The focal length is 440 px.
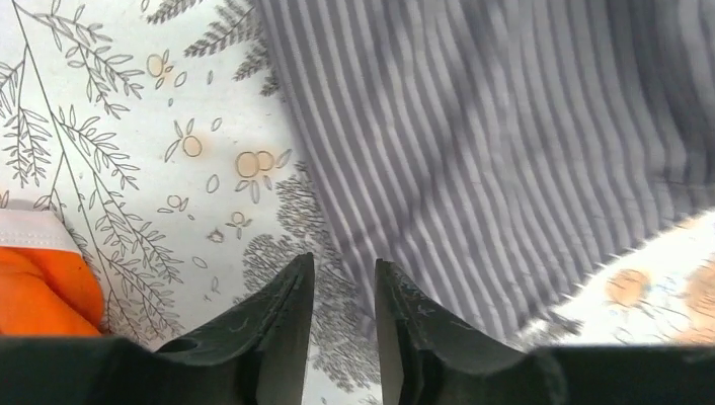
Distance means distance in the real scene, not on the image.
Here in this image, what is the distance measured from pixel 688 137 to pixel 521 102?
0.061m

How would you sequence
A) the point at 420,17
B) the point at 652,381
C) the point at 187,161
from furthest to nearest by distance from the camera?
the point at 187,161 > the point at 420,17 > the point at 652,381

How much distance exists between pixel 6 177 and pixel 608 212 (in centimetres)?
26.1

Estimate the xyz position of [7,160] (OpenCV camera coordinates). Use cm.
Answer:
(-15.2, -1.8, 18.5)

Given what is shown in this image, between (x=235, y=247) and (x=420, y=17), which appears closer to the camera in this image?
(x=420, y=17)

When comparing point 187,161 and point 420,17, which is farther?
point 187,161

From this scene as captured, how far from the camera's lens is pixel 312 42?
0.546 ft

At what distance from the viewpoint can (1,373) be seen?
3.1cm

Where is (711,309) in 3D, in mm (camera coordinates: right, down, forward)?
(161, 49, 197)

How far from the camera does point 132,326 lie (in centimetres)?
21.0

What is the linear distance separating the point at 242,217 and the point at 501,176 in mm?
112

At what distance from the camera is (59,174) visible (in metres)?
0.187

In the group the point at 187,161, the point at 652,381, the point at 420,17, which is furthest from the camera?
the point at 187,161

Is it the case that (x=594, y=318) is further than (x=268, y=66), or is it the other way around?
(x=594, y=318)

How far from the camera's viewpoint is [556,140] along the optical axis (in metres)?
0.176

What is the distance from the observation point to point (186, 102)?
0.176m

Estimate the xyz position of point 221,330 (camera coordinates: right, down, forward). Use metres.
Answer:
(-0.026, 0.025, 0.082)

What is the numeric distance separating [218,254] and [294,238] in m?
0.036

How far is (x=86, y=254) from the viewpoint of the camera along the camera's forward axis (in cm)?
19.8

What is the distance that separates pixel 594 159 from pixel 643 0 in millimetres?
58

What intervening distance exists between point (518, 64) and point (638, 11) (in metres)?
0.041

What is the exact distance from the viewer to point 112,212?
19.1cm

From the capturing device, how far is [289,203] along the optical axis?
0.187m
